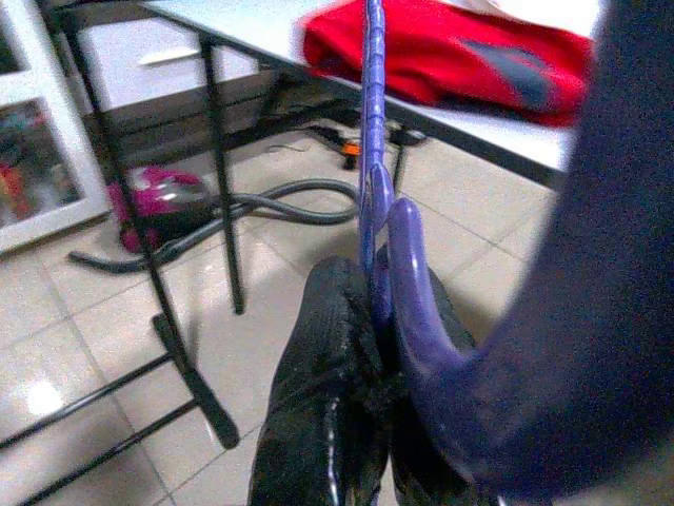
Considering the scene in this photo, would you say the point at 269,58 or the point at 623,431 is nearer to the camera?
the point at 623,431

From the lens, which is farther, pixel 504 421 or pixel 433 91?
pixel 433 91

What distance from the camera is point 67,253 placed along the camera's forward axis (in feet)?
3.944

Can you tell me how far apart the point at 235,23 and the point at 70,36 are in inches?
7.72

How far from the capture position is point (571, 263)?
0.176 feet

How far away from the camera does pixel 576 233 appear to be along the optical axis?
54mm

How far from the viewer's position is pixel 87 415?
0.853 m

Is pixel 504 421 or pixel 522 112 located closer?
pixel 504 421

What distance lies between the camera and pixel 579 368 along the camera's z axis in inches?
2.07

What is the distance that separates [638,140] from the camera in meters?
0.050

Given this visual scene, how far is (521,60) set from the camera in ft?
1.157

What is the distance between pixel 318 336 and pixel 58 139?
4.193 ft

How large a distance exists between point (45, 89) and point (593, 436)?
1.267 meters

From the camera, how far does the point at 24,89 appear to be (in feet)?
3.246

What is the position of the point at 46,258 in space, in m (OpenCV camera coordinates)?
(-0.805, 0.035, 1.184)

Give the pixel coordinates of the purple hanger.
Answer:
(371, 159)

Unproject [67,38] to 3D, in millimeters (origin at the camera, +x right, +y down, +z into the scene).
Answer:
(-303, -234, 483)

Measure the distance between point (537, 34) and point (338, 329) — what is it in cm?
40.6
